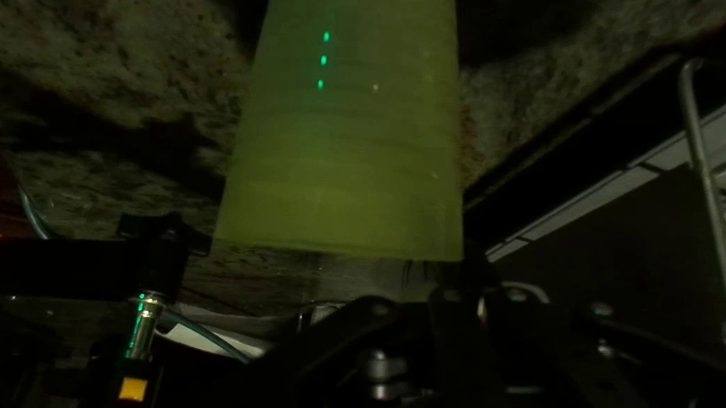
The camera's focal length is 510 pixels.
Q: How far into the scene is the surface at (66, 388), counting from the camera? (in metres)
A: 0.206 meters
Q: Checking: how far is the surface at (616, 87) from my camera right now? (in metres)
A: 0.233 meters
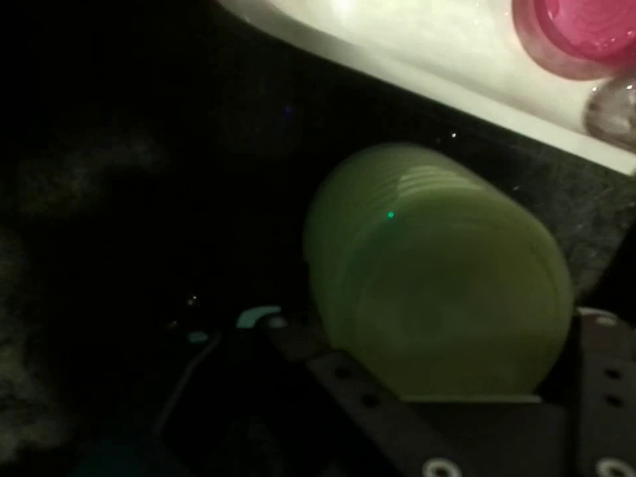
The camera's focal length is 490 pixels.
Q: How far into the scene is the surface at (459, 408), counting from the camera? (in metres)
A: 0.095 meters
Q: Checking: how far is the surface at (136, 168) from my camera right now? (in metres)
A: 0.203 meters
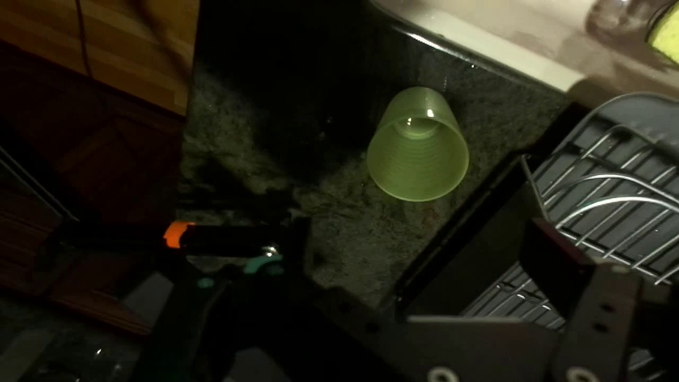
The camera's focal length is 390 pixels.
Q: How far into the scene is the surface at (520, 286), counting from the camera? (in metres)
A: 0.411 meters
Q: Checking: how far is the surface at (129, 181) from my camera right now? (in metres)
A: 1.121 meters
